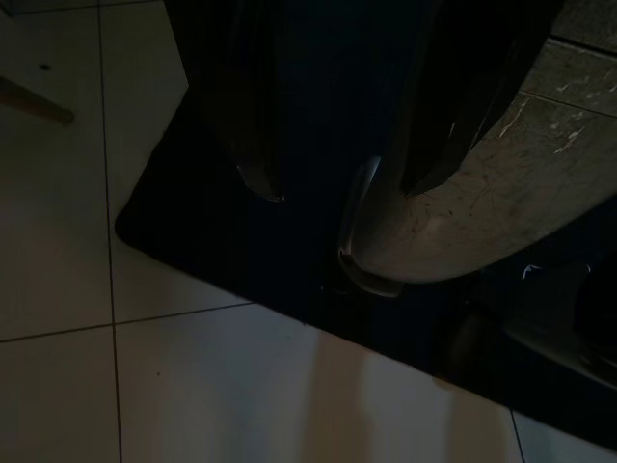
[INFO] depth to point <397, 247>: 15 cm
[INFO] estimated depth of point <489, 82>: 7 cm
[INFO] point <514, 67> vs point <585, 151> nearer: Point <514, 67>
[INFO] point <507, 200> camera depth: 11 cm
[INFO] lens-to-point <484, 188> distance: 11 cm
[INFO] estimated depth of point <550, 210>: 11 cm
